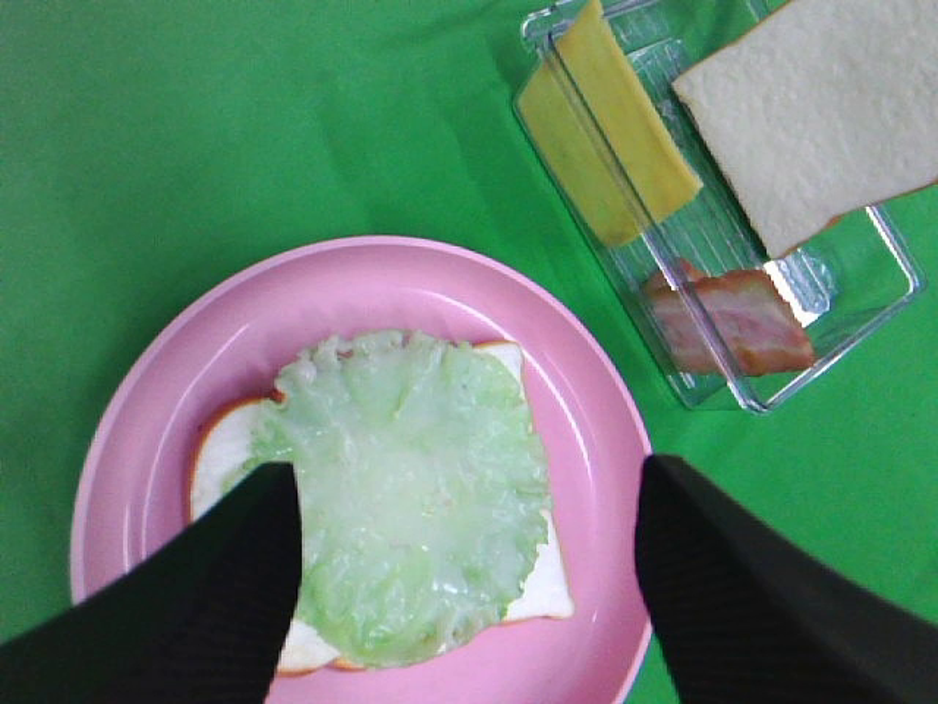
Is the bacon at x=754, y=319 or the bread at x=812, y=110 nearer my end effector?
That's the bacon.
